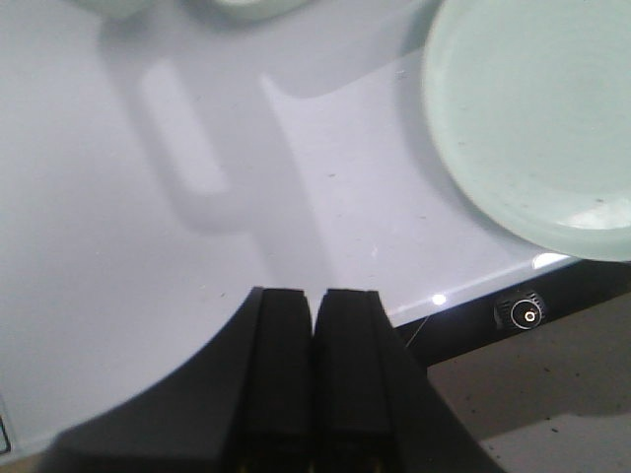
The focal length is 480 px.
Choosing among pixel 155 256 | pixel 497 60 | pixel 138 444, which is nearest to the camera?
pixel 138 444

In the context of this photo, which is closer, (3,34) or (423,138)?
(423,138)

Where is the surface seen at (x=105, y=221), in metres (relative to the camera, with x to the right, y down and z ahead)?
(-0.137, 0.004, 0.316)

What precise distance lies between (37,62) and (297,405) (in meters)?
0.336

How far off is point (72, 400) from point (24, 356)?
0.044m

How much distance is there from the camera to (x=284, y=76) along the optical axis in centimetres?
30.5

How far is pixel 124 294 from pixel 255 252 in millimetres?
90

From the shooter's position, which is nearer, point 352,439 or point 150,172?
point 352,439

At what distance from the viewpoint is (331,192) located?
0.299 metres

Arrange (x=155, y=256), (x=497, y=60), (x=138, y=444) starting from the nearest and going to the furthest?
1. (x=138, y=444)
2. (x=497, y=60)
3. (x=155, y=256)

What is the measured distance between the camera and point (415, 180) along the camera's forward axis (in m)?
0.292

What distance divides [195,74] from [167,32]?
3.4 centimetres

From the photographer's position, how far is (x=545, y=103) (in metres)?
0.280

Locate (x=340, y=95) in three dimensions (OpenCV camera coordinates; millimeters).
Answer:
(15, -74, 300)

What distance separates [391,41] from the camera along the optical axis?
0.973 feet

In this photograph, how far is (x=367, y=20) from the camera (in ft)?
0.981

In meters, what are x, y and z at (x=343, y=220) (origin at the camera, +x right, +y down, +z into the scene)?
(0.017, 0.003, 0.297)

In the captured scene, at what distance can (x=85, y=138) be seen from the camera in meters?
0.320

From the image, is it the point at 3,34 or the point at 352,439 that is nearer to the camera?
the point at 352,439

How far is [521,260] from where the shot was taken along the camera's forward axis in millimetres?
284

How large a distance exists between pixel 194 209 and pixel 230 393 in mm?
245

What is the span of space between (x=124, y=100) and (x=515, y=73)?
24.3cm

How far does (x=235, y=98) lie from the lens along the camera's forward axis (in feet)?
1.011
